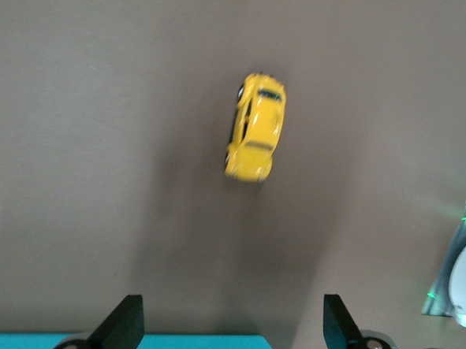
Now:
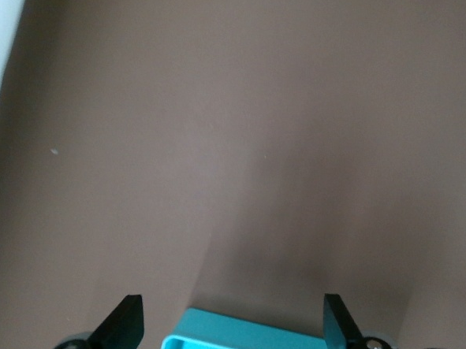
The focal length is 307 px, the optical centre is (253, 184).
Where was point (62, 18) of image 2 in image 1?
out of view
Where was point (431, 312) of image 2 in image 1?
[338, 279]
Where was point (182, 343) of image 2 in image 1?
out of view
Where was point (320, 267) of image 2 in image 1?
[198, 242]
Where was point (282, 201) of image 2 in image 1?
[131, 147]
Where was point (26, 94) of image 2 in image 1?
out of view
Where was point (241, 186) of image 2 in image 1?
[53, 123]
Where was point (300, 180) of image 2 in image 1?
[160, 112]
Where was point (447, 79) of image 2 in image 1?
out of view
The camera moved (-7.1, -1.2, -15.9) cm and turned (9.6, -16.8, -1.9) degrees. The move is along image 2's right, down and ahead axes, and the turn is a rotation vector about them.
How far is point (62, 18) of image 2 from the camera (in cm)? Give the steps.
Same point in image 1: out of view, so can't triangulate
Estimated depth ≈ 44.6 cm
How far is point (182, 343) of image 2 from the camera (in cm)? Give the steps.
Same point in image 1: out of view, so can't triangulate
Estimated depth ≈ 47.4 cm
